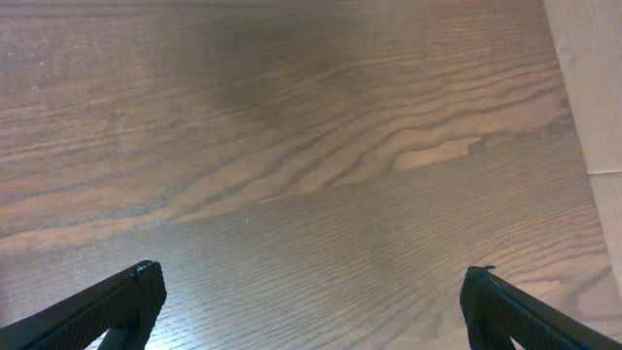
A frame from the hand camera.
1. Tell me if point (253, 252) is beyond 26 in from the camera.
nope
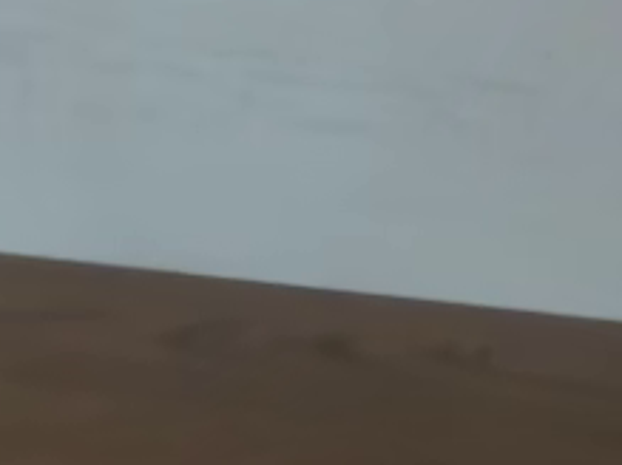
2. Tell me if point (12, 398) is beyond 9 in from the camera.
yep
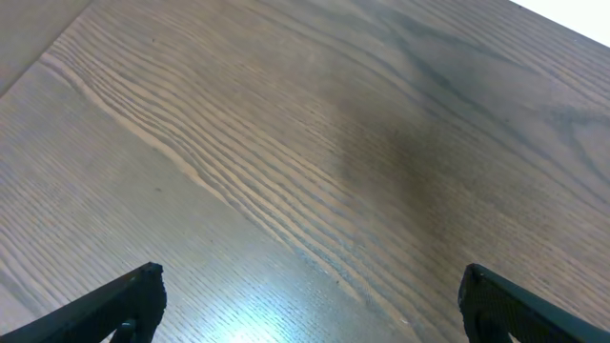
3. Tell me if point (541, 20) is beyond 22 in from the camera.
nope
